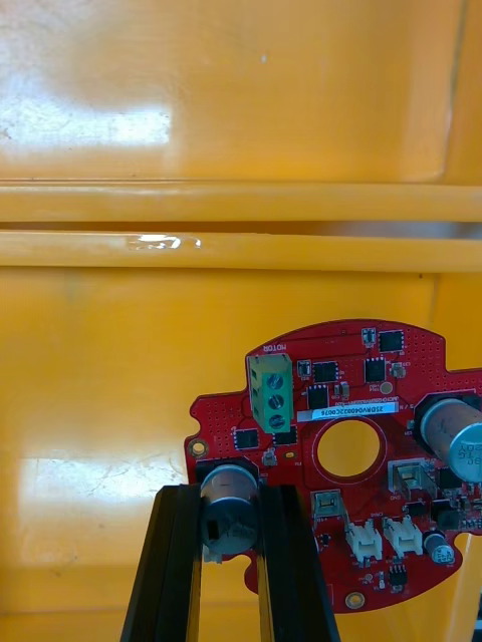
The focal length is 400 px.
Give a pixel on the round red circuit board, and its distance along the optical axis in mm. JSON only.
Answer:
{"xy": [351, 441], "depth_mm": 270}

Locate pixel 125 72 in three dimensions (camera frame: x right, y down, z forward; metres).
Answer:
(-0.056, -0.126, 0.206)

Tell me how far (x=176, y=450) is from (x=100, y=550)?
0.324 feet

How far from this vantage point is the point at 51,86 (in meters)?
0.206

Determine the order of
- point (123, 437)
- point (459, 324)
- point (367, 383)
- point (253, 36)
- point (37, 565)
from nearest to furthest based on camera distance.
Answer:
point (367, 383), point (253, 36), point (459, 324), point (123, 437), point (37, 565)

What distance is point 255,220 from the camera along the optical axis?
0.545 ft

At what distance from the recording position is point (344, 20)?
20.5cm

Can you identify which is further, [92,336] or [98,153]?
[92,336]

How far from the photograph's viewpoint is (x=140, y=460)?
0.265 metres

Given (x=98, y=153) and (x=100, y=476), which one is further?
(x=100, y=476)

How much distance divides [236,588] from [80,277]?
257 millimetres

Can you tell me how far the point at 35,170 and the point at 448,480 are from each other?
0.237 meters

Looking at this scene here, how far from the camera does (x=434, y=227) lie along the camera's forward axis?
0.173 meters

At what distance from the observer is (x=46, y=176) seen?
0.217 m

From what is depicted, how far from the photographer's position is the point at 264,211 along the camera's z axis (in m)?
0.165

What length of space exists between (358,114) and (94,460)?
0.883 ft

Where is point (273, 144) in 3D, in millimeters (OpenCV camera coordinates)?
(24, -93, 219)

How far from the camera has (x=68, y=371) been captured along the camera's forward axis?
246 millimetres
